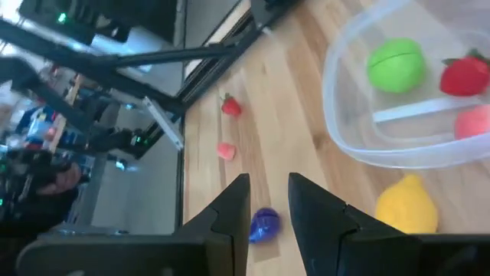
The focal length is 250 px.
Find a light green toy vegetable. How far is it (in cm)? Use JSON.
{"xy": [396, 69], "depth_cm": 22.4}
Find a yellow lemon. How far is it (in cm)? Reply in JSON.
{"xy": [406, 207], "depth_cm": 19.3}
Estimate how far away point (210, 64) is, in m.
0.587
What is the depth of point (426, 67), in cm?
22.5
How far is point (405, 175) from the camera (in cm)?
23.2
